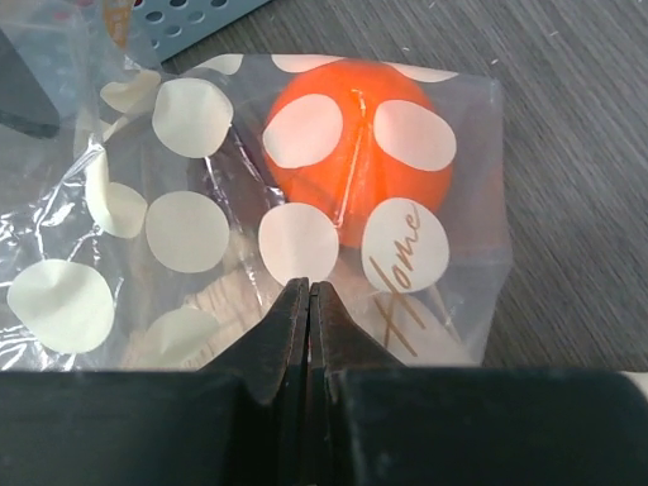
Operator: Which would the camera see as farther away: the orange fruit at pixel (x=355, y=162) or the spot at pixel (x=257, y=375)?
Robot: the orange fruit at pixel (x=355, y=162)
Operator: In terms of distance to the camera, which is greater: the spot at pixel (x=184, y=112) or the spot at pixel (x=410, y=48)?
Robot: the spot at pixel (x=410, y=48)
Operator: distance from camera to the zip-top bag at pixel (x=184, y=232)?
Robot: 151 mm
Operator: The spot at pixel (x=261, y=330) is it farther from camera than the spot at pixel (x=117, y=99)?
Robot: no
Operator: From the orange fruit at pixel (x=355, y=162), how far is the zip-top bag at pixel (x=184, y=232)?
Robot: 57 mm
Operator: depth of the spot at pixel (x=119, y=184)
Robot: 144 mm
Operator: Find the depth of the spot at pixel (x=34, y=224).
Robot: 138 mm
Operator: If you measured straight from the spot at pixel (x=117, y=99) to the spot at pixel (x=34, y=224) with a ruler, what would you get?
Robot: 46 mm
